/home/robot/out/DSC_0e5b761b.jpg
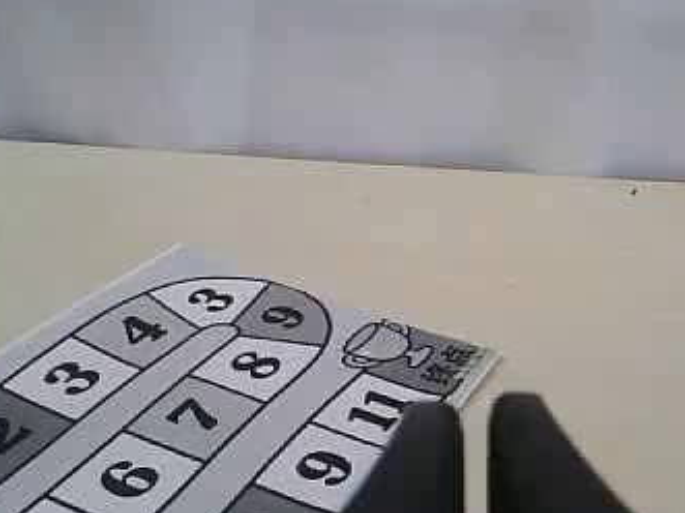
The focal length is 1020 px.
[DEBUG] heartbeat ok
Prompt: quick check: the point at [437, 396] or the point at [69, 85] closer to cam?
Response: point at [437, 396]

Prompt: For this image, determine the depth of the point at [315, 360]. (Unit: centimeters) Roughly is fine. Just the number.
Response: 51

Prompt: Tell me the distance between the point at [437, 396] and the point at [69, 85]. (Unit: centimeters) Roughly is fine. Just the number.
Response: 39

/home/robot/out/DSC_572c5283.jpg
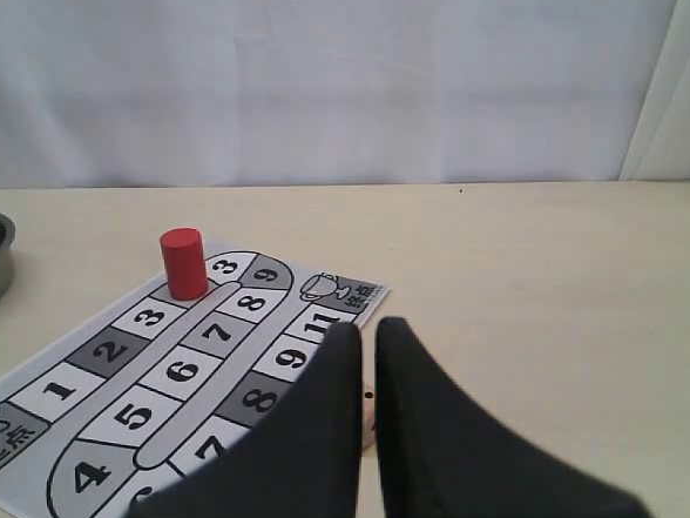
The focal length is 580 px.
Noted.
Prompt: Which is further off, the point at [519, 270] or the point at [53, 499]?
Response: point at [519, 270]

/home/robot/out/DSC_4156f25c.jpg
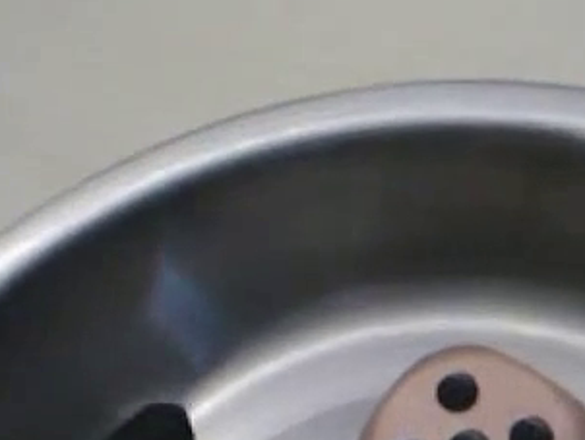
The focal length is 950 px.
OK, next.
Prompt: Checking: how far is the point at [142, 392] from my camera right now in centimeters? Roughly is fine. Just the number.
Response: 16

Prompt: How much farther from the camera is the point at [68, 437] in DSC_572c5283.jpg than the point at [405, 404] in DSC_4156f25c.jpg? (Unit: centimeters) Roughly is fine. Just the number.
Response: 25

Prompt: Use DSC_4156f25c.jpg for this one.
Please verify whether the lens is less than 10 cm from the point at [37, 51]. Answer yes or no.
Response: No

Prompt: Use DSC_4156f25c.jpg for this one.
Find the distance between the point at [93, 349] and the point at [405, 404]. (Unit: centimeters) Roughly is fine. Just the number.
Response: 5

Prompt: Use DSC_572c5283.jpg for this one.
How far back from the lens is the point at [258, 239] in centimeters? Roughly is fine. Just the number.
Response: 60

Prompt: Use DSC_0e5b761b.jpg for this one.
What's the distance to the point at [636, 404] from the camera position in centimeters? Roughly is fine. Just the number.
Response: 48

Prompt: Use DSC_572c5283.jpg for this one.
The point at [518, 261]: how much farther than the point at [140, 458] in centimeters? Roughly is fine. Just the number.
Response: 19

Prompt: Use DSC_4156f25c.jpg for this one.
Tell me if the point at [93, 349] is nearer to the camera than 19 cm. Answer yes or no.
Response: Yes

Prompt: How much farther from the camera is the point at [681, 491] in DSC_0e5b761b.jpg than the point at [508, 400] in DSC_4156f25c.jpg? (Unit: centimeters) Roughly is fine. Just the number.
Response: 30

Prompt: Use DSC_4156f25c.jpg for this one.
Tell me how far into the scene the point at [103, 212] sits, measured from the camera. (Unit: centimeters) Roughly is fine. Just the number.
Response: 14

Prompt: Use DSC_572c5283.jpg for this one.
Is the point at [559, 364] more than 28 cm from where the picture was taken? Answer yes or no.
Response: Yes

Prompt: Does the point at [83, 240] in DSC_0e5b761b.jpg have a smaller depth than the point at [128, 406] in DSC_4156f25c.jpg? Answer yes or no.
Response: No

